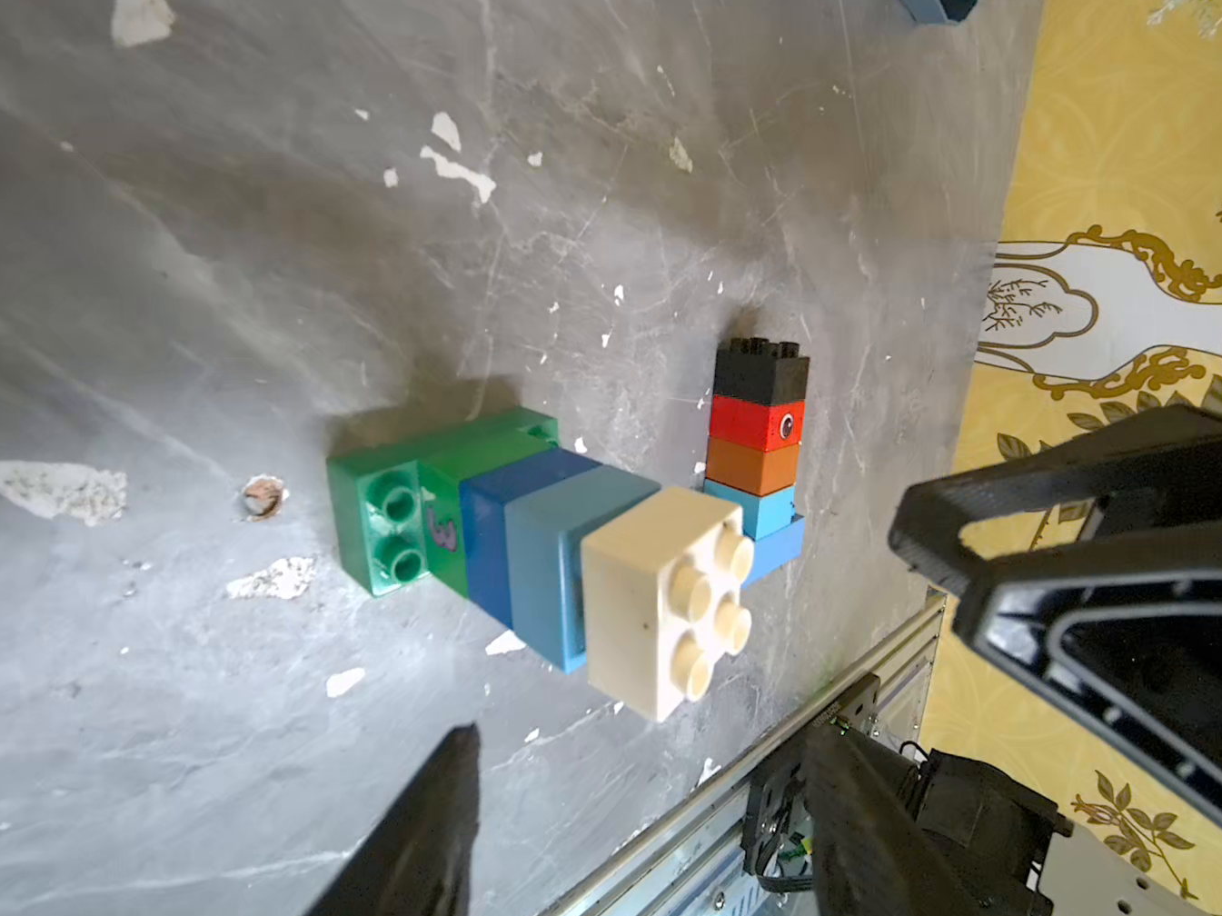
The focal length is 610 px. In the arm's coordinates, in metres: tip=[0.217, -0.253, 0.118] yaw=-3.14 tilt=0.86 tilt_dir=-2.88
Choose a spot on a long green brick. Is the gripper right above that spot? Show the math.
Long green brick: at (373, 514)
Spot straight below the gripper: (363, 563)
Error right in the picture ≈ 0.004 m
Error up in the picture ≈ 0.012 m
Picture right, in the arm's axes = (cos(yaw), sin(yaw)) = (cos(-3.14), sin(-3.14)) = (-1.000, -0.002)
Picture up, in the arm's axes = (-sin(yaw), cos(yaw)) = (0.002, -1.000)
Move = error right · picture right + error up · picture up = 0.004 · (-1.000, -0.002) + 0.012 · (0.002, -1.000) = (-0.004, -0.012) m
Goal = tip + move = (0.217, -0.253) + (-0.004, -0.012) = (0.213, -0.265) m
Length of the move = √((-0.004)² + (-0.012)²) = 0.013 m
Lined up (within 0.02 m)? 0.013 < 0.02, so yes
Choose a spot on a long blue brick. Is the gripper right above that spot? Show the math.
Long blue brick: at (778, 546)
Spot straight below the gripper: (363, 563)
Error right in the picture ≈ 0.186 m
Error up in the picture ≈ -0.060 m (measured in the arm's xy plane; from this camera angle, the point appears above the landing spot)
Picture right, in the arm's axes = (cos(yaw), sin(yaw)) = (cos(-3.14), sin(-3.14)) = (-1.000, -0.002)
Picture up, in the arm's axes = (-sin(yaw), cos(yaw)) = (0.002, -1.000)
Move = error right · picture right + error up · picture up = 0.186 · (-1.000, -0.002) + (-0.060) · (0.002, -1.000) = (-0.186, 0.060) m
Goal = tip + move = (0.217, -0.253) + (-0.186, 0.060) = (0.031, -0.193) m
Length of the move = √((-0.186)² + 0.060²) = 0.195 m
Lined up (within 0.02 m)? 0.195 ≥ 0.02, so no
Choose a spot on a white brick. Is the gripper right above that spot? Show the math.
White brick: at (664, 596)
Spot straight below the gripper: (363, 563)
Error right in the picture ≈ 0.020 m
Error up in the picture ≈ 0.015 m (measured in the arm's xy plane; from this camera angle, the point appears below the landing spot)
Picture right, in the arm's axes = (cos(yaw), sin(yaw)) = (cos(-3.14), sin(-3.14)) = (-1.000, -0.002)
Picture up, in the arm's axes = (-sin(yaw), cos(yaw)) = (0.002, -1.000)
Move = error right · picture right + error up · picture up = 0.020 · (-1.000, -0.002) + 0.015 · (0.002, -1.000) = (-0.020, -0.015) m
Goal = tip + move = (0.217, -0.253) + (-0.020, -0.015) = (0.197, -0.268) m
Length of the move = √((-0.020)² + (-0.015)²) = 0.025 m
Lined up (within 0.02 m)? 0.025 ≥ 0.02, so no
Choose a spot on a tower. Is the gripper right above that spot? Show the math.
Tower: at (551, 551)
Spot straight below the gripper: (363, 563)
Error right in the picture ≈ 0.015 m
Error up in the picture ≈ 0.016 m
Picture right, in the arm's axes = (cos(yaw), sin(yaw)) = (cos(-3.14), sin(-3.14)) = (-1.000, -0.002)
Picture up, in the arm's axes = (-sin(yaw), cos(yaw)) = (0.002, -1.000)
Move = error right · picture right + error up · picture up = 0.015 · (-1.000, -0.002) + 0.016 · (0.002, -1.000) = (-0.015, -0.016) m
Goal = tip + move = (0.217, -0.253) + (-0.015, -0.016) = (0.202, -0.269) m
Length of the move = √((-0.015)² + (-0.016)²) = 0.022 m
Lined up (within 0.02 m)? 0.022 ≥ 0.02, so no
